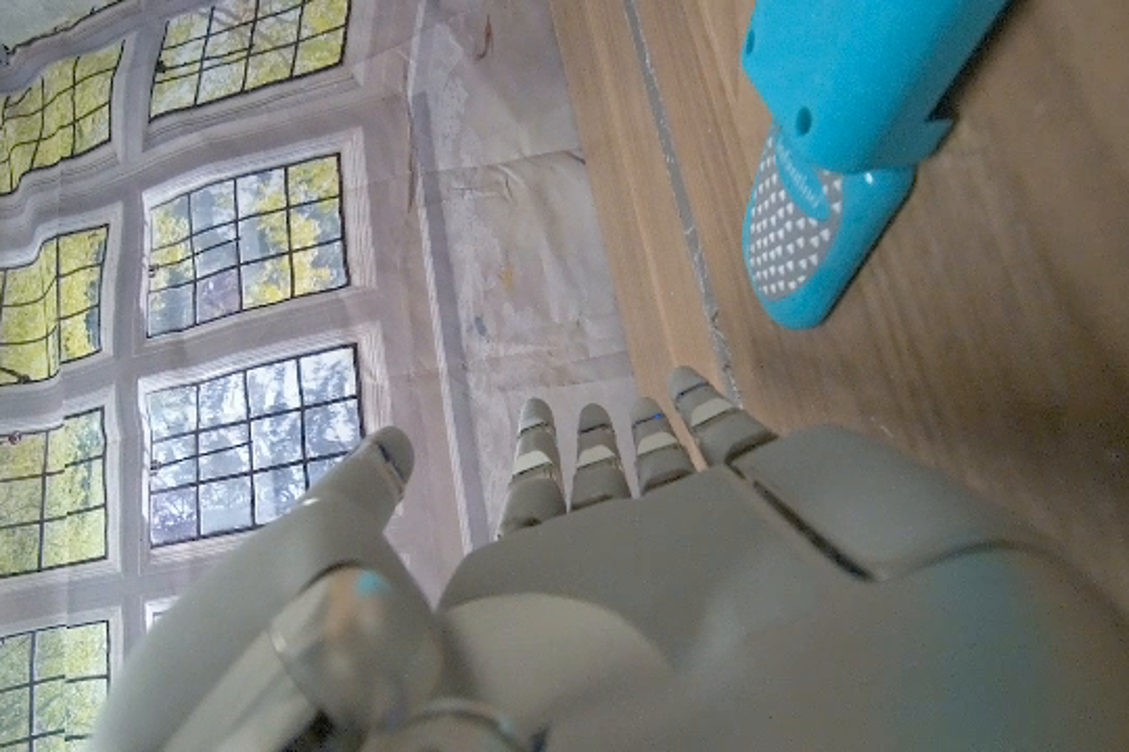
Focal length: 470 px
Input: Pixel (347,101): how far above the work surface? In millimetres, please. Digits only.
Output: 265
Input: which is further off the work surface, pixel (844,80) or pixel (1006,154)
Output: pixel (844,80)
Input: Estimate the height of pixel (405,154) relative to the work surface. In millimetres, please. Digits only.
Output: 204
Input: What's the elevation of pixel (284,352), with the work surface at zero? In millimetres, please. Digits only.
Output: 375
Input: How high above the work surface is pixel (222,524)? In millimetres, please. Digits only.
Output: 468
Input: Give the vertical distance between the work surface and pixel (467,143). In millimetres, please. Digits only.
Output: 128
